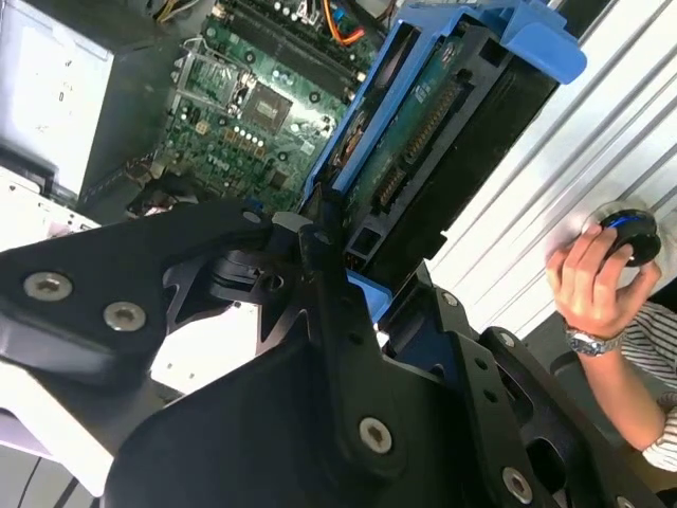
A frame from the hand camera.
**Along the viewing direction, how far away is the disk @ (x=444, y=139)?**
Looks like 11.2 centimetres.

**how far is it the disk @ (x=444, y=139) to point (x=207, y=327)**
Approximately 60.2 centimetres.

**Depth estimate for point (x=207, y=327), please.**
It's about 64.8 centimetres away.

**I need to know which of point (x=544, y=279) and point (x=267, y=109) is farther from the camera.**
Point (x=544, y=279) is the farther one.

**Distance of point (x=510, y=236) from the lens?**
It's about 51.3 centimetres away.

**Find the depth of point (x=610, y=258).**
Depth: 44.6 centimetres.

